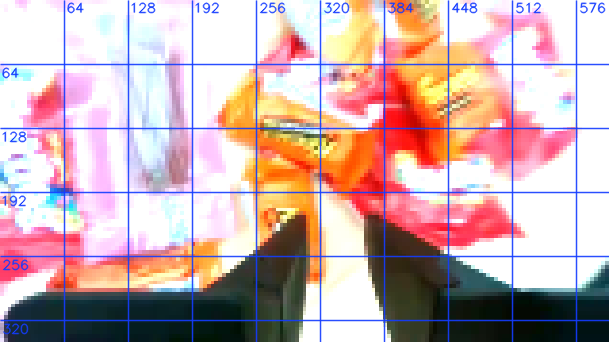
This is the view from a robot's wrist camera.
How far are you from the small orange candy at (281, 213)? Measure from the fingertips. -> About 34 mm.
